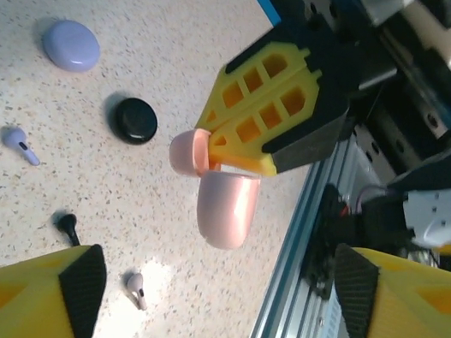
Prompt: After giving the photo a quarter turn to the right, is the gripper above or below the lavender earbud at [14, 137]?
1. above
2. below
Response: 2

Prompt: To centre the lavender earbud at [14, 137] by trimming the frame, which side should I trim, right or left?
1. right
2. left
Response: 1

